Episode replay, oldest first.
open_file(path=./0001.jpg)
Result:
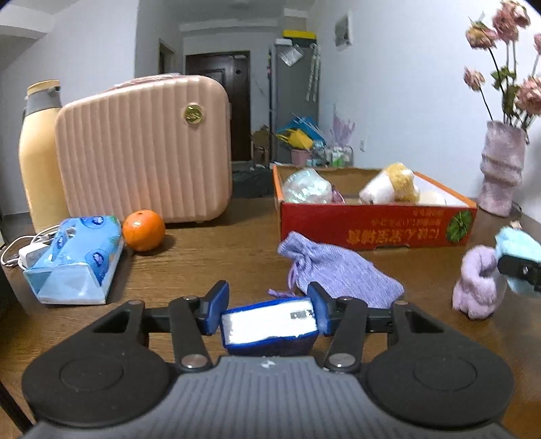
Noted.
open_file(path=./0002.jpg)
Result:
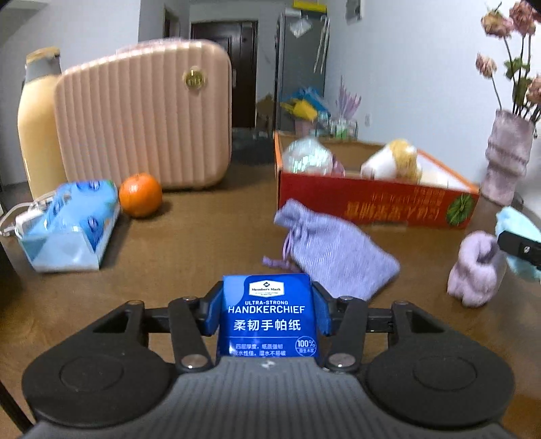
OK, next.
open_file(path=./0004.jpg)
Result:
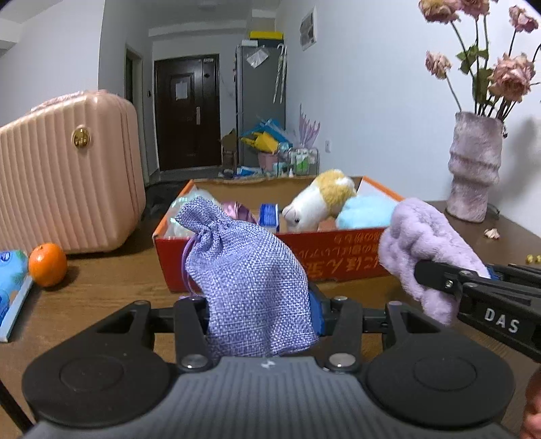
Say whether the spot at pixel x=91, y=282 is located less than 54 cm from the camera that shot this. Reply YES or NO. YES
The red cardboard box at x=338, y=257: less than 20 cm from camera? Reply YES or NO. NO
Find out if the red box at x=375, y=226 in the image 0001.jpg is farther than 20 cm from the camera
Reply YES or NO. YES
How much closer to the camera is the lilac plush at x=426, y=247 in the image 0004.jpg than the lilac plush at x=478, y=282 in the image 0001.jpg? 3 cm
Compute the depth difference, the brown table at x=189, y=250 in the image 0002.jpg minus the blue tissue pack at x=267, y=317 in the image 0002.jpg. around 15 cm
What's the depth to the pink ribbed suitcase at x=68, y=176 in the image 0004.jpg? around 26 cm
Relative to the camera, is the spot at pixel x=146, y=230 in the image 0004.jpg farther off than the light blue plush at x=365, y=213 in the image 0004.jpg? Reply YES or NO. YES
